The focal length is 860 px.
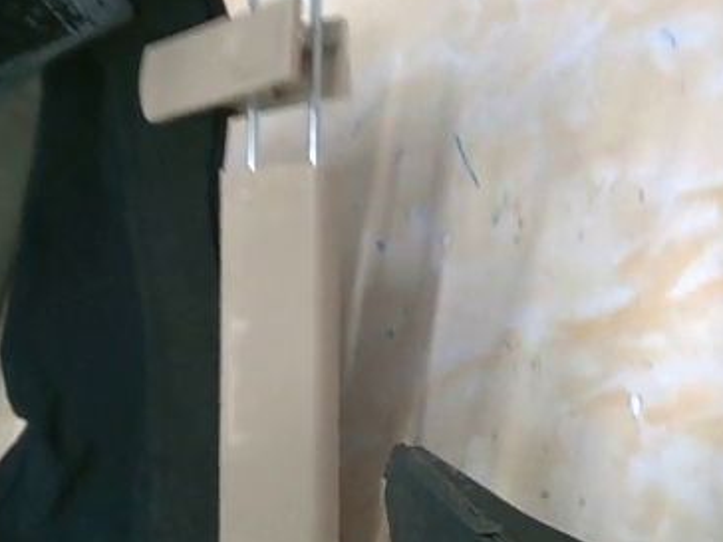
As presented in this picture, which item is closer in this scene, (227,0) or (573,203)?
(573,203)

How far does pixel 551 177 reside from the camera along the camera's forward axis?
270 mm

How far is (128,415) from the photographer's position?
12.96 inches

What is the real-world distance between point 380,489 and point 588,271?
3.38 inches

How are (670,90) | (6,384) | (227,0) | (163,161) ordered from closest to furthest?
(163,161) < (670,90) < (6,384) < (227,0)

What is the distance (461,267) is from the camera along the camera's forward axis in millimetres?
275

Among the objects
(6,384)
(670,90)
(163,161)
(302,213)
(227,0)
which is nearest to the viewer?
(302,213)

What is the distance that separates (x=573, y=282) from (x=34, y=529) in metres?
0.24

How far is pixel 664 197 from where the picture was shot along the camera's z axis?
244mm

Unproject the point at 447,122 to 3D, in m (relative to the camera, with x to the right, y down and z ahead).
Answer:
(0.028, -0.050, 0.305)

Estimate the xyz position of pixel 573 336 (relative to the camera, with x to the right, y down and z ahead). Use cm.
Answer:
(5.6, 1.8, 24.2)

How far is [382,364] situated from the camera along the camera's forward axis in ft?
0.91

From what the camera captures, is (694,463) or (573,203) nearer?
(694,463)

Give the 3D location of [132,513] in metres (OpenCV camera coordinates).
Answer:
(-0.087, 0.092, 0.311)

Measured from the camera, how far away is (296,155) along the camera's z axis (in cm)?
21.4

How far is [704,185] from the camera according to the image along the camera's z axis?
23.9cm

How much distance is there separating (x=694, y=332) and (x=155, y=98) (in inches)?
5.79

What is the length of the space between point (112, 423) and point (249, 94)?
0.582 ft

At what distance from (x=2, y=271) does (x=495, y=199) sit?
0.30 meters

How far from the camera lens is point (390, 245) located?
29.7 cm

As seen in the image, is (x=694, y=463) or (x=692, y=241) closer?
(x=694, y=463)

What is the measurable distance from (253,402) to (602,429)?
0.291 feet

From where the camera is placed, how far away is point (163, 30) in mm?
224
